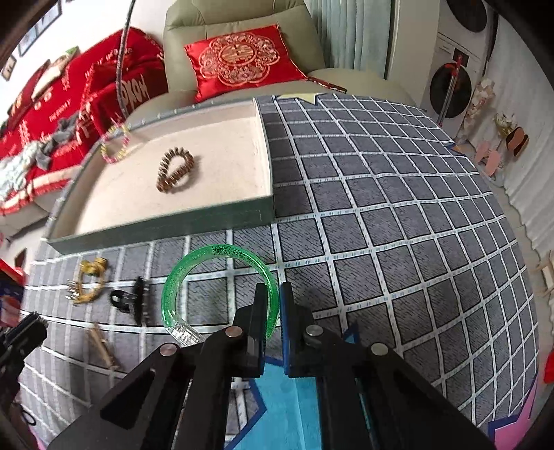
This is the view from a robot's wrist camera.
- greater camera distance (the spot at pixel <226, 211>, the spot at pixel <331, 180>): spot at pixel <331, 180>
- estimated depth of the spot at pixel <392, 72> (cm): 62.8
- nearer of the spot at pixel <319, 335> and the spot at pixel <385, 211>: spot at pixel <319, 335>
